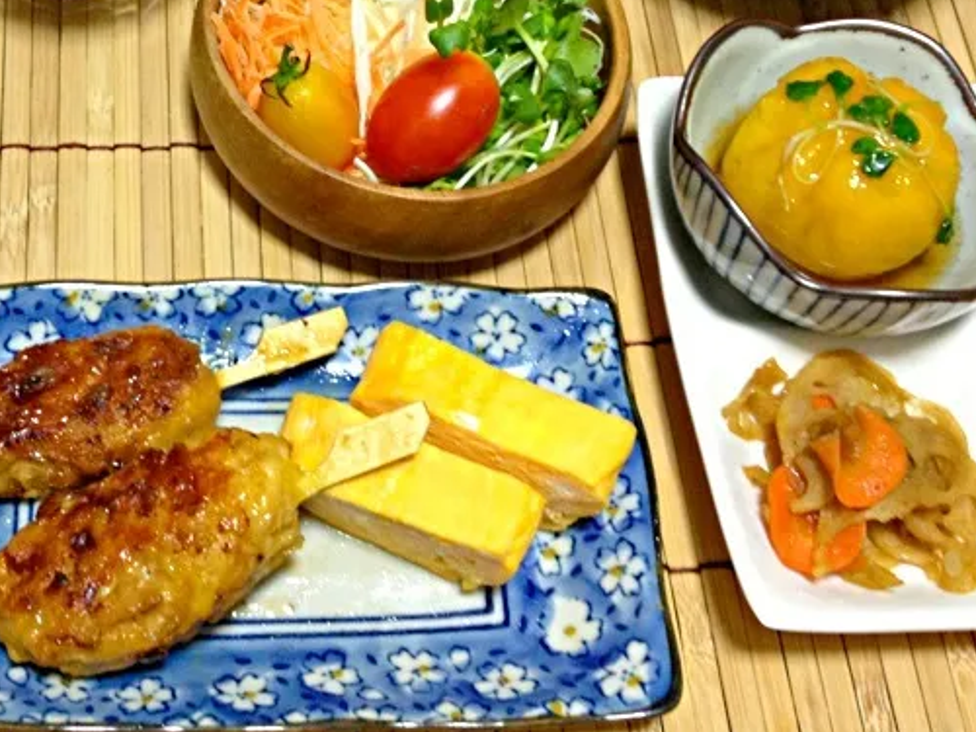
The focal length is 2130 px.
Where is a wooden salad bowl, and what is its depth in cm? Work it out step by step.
Pixel: (391, 203)
Edges: (196, 106), (598, 172)
Size in pixels = sqrt((598 - 196)**2 + (172 - 106)**2) = 407 px
Real size ~ 8.2 cm
Depth = focal length * real size / size in pixels = 2130 * 8.2 / 407 = 42.9 cm
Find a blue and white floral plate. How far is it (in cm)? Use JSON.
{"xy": [311, 604], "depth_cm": 40.0}
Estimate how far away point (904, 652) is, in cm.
40.8
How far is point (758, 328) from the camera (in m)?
0.43
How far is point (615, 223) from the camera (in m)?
0.46
